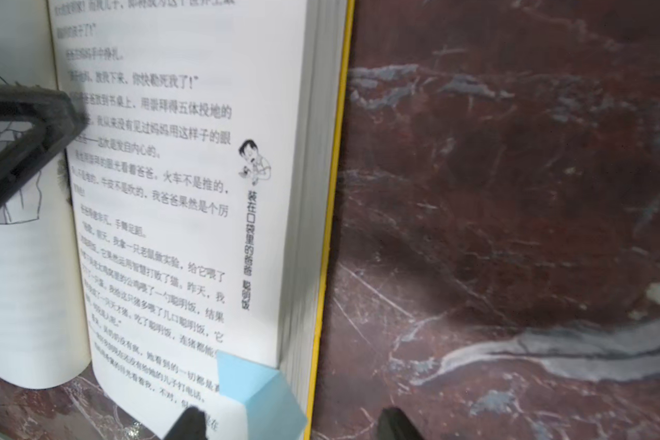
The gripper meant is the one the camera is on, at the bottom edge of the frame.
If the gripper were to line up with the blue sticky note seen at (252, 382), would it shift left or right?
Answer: left
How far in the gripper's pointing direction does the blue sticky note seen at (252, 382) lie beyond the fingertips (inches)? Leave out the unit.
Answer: 1.1
